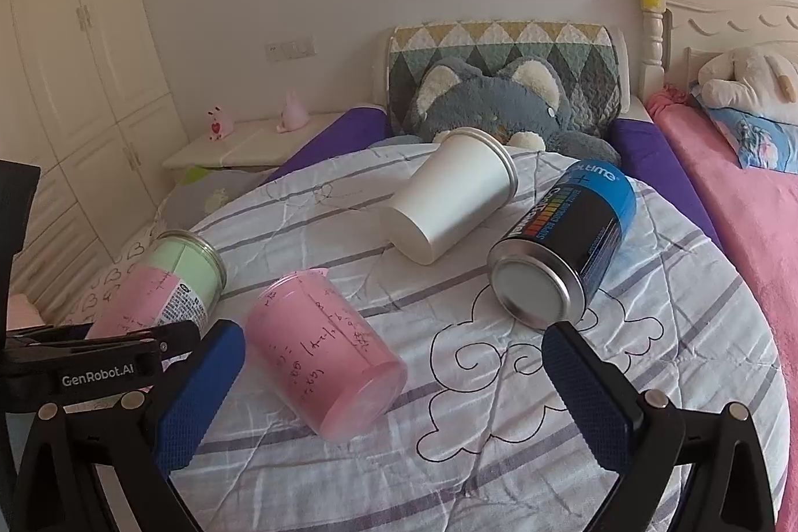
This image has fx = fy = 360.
Q1. Find the true width of the white paper cup near (450, 203). Reply in plain English.
A1. 5.9 cm, roughly.

Q2. camera to the white nightstand distance pls
Reply in plain English.
A2. Looks like 128.7 cm.

Q3. Judging from the image, how far is the white nightstand near (248, 146) from the pink plastic cup near (323, 353)? Reply in plain English.
A3. ~130.9 cm

